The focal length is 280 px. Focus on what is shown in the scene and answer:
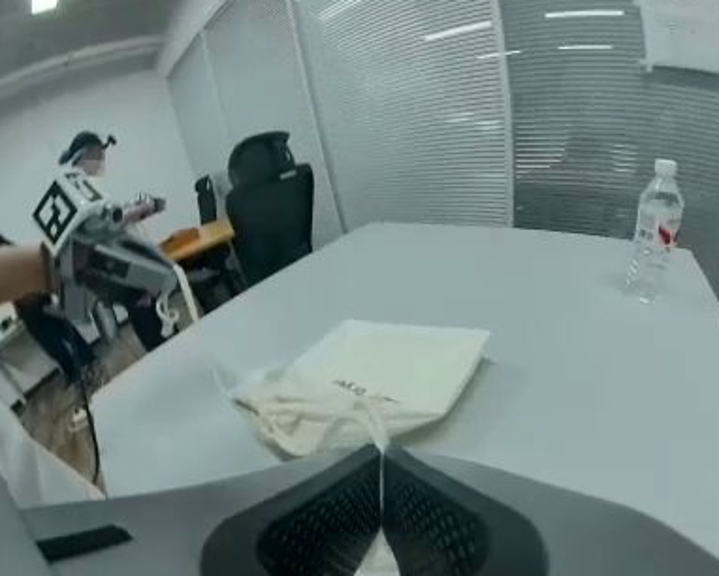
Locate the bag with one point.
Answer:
[381, 364]

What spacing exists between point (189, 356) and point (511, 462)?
58.7 cm

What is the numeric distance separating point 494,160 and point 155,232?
3461 mm

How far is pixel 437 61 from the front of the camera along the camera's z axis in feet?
3.520

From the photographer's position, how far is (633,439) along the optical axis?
0.616 ft

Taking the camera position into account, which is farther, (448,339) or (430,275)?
(430,275)

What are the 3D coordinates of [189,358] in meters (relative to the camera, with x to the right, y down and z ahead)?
(-0.347, 0.137, 0.529)

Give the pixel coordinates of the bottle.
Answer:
(652,230)

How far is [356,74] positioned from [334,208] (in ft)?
2.781

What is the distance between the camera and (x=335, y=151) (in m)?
1.707

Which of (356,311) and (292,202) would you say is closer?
(356,311)

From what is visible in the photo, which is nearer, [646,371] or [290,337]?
[646,371]

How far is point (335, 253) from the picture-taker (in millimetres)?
855

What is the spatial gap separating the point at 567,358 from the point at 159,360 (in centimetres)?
75.2

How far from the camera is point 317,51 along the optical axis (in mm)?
1420

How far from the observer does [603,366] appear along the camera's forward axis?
27.8 centimetres

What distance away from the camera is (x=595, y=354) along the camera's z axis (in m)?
0.297

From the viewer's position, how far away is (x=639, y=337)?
0.293 m

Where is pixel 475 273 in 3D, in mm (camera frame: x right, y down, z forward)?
(237, -31, 558)
